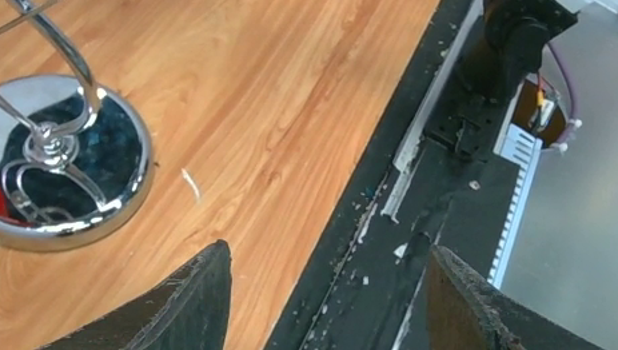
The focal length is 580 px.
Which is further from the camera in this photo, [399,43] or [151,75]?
[399,43]

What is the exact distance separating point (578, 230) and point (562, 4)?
213mm

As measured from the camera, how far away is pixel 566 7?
0.476 metres

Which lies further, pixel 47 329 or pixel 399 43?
pixel 399 43

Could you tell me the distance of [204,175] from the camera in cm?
47.5

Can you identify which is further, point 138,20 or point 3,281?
point 138,20

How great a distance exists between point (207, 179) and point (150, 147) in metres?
0.051

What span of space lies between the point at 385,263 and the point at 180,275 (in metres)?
0.370

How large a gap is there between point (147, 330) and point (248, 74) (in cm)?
46.6

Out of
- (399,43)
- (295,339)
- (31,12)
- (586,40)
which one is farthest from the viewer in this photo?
(586,40)

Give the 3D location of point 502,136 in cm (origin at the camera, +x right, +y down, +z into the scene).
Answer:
(19.7, -3.9, 58.0)

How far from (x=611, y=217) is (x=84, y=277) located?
0.487 meters

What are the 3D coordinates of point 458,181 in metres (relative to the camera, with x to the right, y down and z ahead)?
(0.140, 0.006, 0.536)

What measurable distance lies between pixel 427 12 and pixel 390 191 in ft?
0.807

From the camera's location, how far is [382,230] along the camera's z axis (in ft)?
1.610

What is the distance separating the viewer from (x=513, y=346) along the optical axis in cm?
8.3

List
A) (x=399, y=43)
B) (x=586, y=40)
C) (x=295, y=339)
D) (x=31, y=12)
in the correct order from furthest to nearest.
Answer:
(x=586, y=40) > (x=399, y=43) > (x=295, y=339) > (x=31, y=12)

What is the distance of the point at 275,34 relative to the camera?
0.573 metres

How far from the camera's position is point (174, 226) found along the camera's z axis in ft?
1.466

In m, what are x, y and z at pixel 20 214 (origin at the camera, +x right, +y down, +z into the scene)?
(-0.198, 0.027, 0.403)

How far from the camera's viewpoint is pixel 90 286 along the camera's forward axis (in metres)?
0.409

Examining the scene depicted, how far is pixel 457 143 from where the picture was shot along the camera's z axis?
550 millimetres

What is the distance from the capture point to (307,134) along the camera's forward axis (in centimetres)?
52.2
